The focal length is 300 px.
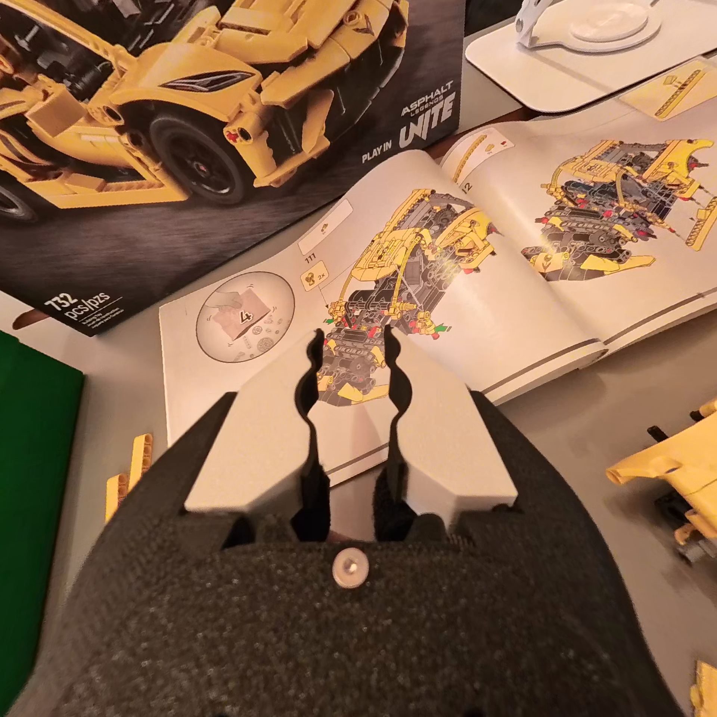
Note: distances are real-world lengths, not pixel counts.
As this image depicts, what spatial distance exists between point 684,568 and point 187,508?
0.203 metres

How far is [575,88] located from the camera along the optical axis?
270 millimetres

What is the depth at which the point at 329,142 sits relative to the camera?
0.772ft

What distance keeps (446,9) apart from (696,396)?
290 mm

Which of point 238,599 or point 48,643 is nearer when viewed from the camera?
point 238,599

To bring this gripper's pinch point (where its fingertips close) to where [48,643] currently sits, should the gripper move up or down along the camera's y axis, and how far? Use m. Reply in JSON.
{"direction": "down", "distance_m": 0.178}

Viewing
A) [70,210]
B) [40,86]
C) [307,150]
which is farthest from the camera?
[307,150]

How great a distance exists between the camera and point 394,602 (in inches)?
1.80

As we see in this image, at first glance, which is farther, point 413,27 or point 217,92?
point 413,27

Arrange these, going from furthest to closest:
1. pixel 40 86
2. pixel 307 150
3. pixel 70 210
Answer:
pixel 307 150 > pixel 70 210 > pixel 40 86

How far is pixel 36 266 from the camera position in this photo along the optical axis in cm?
20.7

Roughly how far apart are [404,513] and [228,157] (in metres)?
0.259

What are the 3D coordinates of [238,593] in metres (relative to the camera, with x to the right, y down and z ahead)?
(-0.019, 0.036, 0.047)

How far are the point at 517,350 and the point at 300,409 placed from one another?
117mm

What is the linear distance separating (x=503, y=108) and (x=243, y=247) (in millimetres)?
277

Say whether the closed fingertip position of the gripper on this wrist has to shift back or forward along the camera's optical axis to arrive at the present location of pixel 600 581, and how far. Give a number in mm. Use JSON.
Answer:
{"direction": "back", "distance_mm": 101}

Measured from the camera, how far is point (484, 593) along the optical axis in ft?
0.154

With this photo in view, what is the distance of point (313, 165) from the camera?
0.795 ft

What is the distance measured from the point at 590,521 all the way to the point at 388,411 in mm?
125

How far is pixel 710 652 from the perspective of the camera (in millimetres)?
122

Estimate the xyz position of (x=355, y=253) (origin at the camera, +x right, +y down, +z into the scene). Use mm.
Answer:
(-2, -77, 220)

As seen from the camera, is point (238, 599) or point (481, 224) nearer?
point (238, 599)

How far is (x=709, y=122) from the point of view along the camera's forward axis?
0.745 feet

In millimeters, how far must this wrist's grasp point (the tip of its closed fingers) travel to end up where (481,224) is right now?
109

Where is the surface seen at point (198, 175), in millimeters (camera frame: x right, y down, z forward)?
(-113, -129, 212)

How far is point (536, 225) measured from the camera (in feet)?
0.634

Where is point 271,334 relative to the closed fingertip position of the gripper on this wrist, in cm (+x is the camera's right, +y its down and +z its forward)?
(-6.6, -0.4, 7.5)
